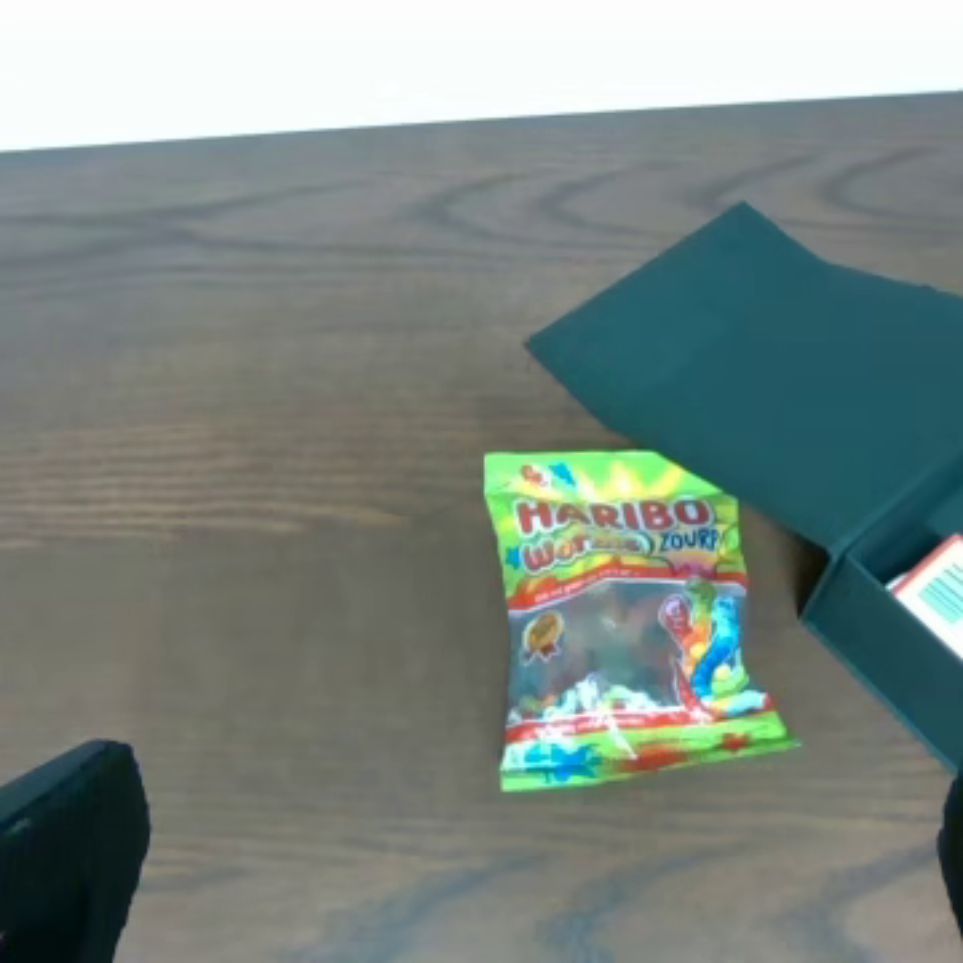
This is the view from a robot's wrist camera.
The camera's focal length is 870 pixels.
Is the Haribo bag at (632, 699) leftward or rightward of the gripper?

The answer is right.

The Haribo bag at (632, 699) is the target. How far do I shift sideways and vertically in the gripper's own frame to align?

It's 1.8 inches to the right and 8.0 inches down in the gripper's frame.

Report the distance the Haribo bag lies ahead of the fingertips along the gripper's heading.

Looks like 10.1 inches.

